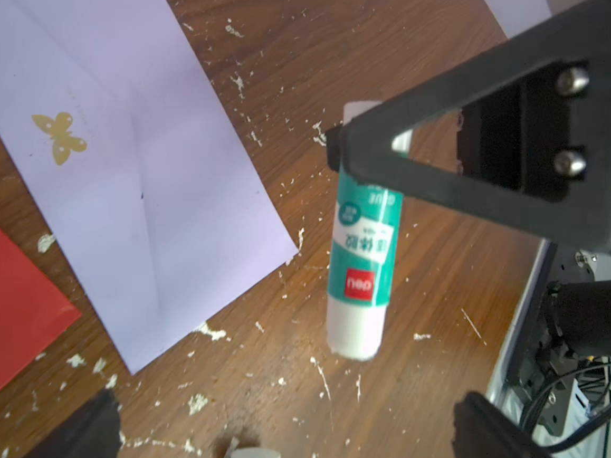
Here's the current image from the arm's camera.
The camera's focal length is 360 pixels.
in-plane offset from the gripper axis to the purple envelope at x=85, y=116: 10.2 cm to the left, 4.0 cm up.
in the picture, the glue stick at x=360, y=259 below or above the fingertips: Above.
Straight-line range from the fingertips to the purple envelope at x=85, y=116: 15.9 cm.
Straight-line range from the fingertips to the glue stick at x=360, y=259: 4.8 cm.
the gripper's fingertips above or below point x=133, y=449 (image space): Above.
